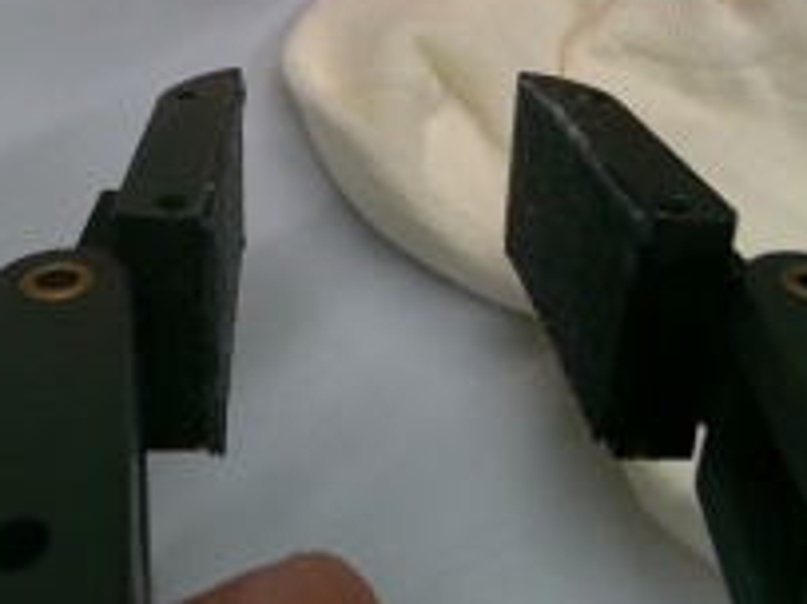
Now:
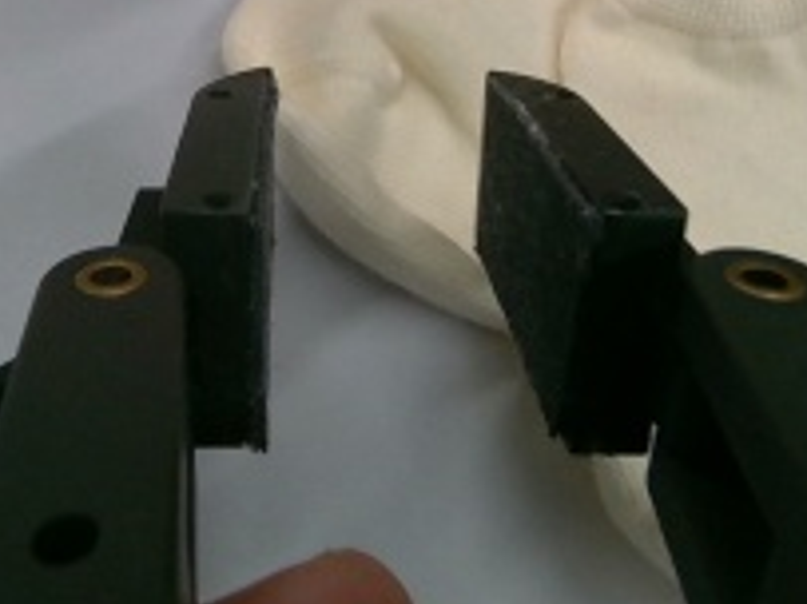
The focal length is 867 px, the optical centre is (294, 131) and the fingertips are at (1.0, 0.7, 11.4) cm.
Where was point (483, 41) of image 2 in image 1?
[511, 62]
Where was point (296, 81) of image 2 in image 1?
[352, 93]
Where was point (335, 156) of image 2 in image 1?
[390, 160]
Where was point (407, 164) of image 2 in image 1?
[449, 170]
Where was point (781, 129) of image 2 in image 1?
[759, 148]
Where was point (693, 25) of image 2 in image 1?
[676, 57]
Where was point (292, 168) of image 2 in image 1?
[349, 169]
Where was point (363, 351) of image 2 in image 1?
[417, 342]
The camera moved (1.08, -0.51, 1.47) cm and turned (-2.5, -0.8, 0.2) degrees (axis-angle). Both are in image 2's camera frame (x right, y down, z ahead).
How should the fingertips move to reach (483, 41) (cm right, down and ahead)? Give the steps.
In image 1: (511, 62)
Lens distortion: small
With the camera's turn undone = (511, 62) rotated by (2.5, 0.8, -0.2) degrees = (525, 23)
Shift in x = 525 − 483 = 42 px
Pixels from centre = 525 − 294 = 231 px
Depth = (focal length × move right − pixels from centre × move ahead) ÷ shift = (867 × 1.08 − 231 × 1.47) ÷ 42 = (936.36 − 339.57) ÷ 42 = 596.79 ÷ 42 = 14.2 cm
Right of the camera = (x − centre x) × depth ÷ focal length = (483 − 294) × 14.2 ÷ 867 = 3.1 cm
Down from the camera = (y − centre y) × depth ÷ focal length = (41 − 131) × 14.2 ÷ 867 = -1.5 cm
From the fingertips = (right, down, depth) − fingertips = (3.1, -1.5, 14.2) − (1.0, 0.7, 11.4) = (2.1, -2.2, 2.8) cm
Between the fingers? no
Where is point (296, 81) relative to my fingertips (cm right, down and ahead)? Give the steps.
In image 1: (352, 93)
Lens distortion: small
With the camera's turn undone = (352, 93) rotated by (2.5, 0.8, -0.2) degrees = (364, 55)
Shift in x = 364 − 296 = 68 px
Pixels from centre = 364 − 294 = 70 px
Depth = (focal length × move right − pixels from centre × move ahead) ÷ shift = (867 × 1.08 − 70 × 1.47) ÷ 68 = (936.36 − 102.9) ÷ 68 = 833.46 ÷ 68 = 12.3 cm
Right of the camera = (x − centre x) × depth ÷ focal length = (296 − 294) × 12.3 ÷ 867 = 0.0 cm
Down from the camera = (y − centre y) × depth ÷ focal length = (81 − 131) × 12.3 ÷ 867 = -0.7 cm
From the fingertips = (right, down, depth) − fingertips = (0.0, -0.7, 12.3) − (1.0, 0.7, 11.4) = (-1.0, -1.4, 0.9) cm
Between the fingers? maybe
